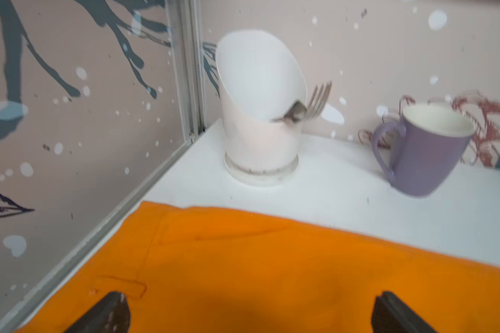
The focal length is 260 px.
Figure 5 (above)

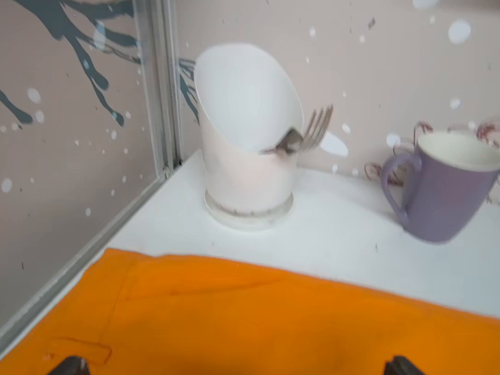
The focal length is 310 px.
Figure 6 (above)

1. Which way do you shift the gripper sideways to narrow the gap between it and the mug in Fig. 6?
right
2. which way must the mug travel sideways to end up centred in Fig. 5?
left
